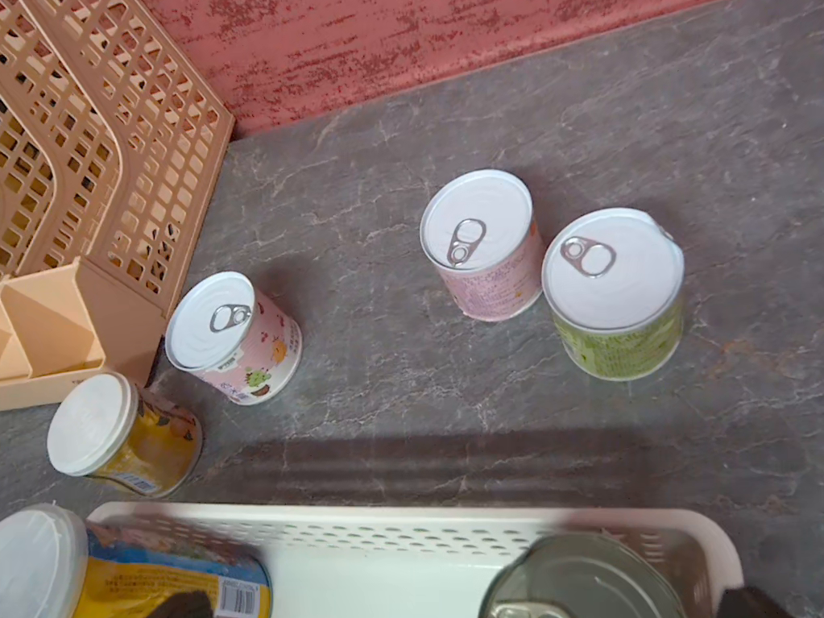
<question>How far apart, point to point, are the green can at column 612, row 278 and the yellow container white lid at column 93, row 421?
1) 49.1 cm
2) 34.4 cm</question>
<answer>2</answer>
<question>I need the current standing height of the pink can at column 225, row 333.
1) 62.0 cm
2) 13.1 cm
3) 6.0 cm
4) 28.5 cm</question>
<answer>3</answer>
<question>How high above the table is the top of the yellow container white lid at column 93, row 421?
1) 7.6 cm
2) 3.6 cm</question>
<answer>1</answer>
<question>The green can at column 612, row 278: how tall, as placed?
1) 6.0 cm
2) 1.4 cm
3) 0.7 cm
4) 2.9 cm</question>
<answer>1</answer>
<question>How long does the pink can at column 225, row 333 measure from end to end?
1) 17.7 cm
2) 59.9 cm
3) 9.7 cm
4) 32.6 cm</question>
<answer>3</answer>
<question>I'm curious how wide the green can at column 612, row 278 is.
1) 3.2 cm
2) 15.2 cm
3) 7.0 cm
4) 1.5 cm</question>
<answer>3</answer>
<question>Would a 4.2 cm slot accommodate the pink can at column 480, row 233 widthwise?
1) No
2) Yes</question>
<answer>1</answer>
